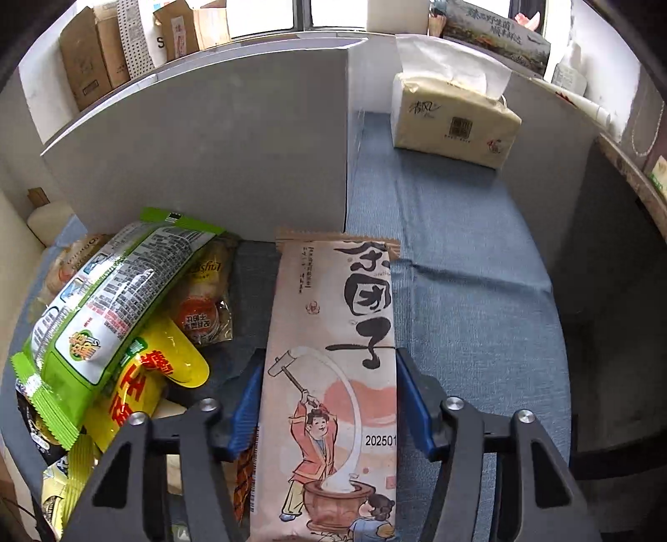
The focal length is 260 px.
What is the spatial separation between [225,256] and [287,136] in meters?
0.083

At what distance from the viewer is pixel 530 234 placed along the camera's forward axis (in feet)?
0.589

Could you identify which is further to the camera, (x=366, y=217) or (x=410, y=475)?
(x=366, y=217)

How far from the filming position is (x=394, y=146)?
0.794 feet

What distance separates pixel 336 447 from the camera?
0.083 m

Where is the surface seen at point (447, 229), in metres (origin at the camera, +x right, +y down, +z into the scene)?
(0.089, -0.044, 0.176)

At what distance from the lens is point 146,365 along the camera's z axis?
9.1 centimetres

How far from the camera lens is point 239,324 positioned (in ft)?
0.455

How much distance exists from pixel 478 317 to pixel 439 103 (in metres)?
0.203

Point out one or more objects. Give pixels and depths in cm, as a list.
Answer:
- tissue pack (454, 116): 19.1 cm
- long pink rice-cake pack (333, 375): 9.9 cm

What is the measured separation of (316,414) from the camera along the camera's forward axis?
90 millimetres

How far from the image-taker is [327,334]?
0.359 feet

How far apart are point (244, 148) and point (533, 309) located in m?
0.207

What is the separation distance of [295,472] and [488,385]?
0.110 meters

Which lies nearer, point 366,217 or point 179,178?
point 179,178

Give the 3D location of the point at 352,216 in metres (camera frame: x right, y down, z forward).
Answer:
(0.017, -0.053, 0.182)

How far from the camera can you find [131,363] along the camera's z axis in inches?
3.39

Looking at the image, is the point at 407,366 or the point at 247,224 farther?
the point at 247,224
